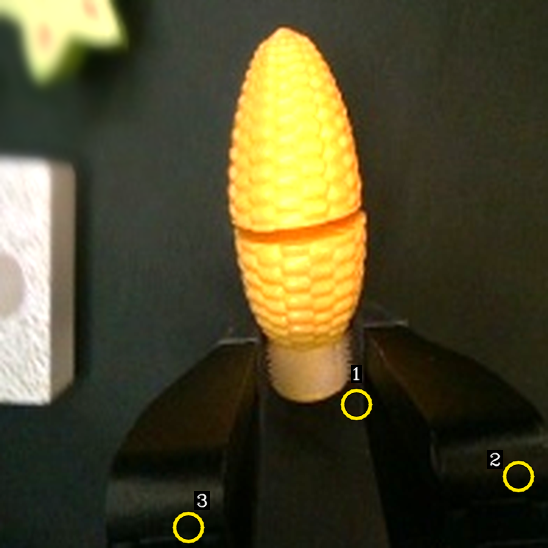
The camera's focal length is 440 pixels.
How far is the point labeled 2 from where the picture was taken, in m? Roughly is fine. About 0.07 m
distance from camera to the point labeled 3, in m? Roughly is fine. About 0.07 m
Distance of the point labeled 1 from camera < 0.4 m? Yes
